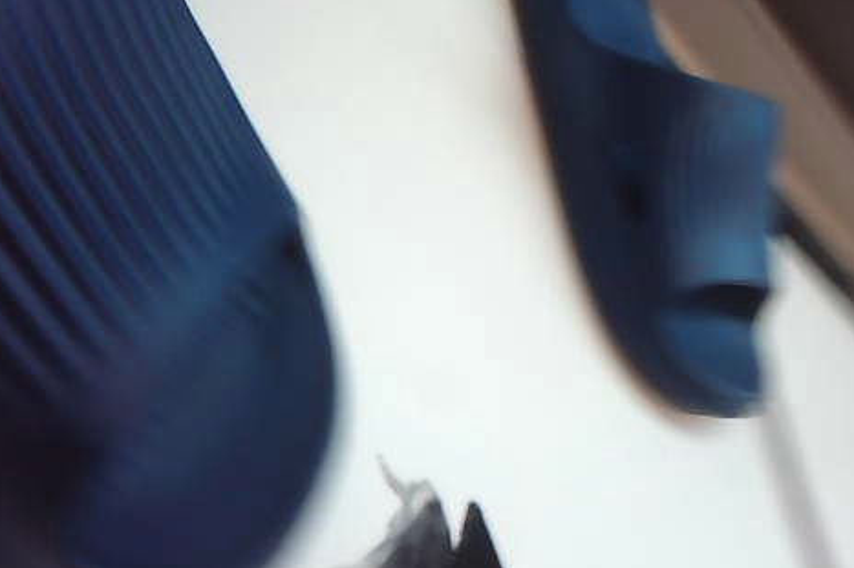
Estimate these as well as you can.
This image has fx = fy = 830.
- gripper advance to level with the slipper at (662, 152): 26.6 centimeters
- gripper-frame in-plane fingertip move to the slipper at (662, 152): 6.5 centimeters to the right, 7.9 centimeters down
